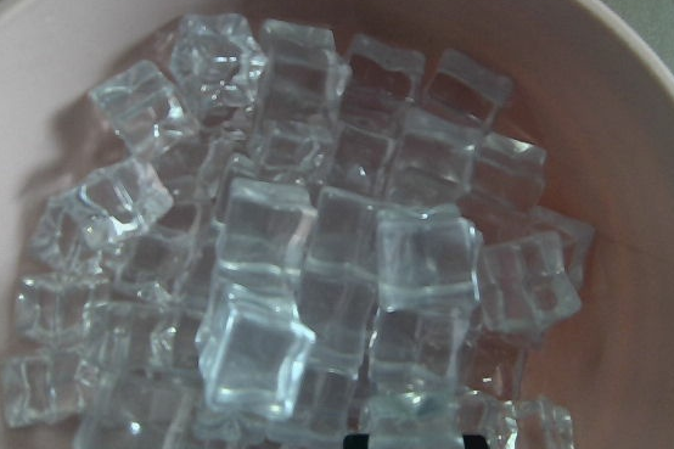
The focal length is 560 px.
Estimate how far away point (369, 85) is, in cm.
16.4
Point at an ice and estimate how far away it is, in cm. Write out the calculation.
Location: (138, 100)
Endpoints: (121, 73), (167, 148)
Span in the image = √((167 − 121)² + (148 − 73)²) = 88 px
Physical span ≈ 2.3 cm
Depth = focal length × physical span / span in the image = 560 × 2.3 / 88 = 14.6 cm
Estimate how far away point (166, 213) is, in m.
0.160
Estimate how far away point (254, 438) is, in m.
0.157
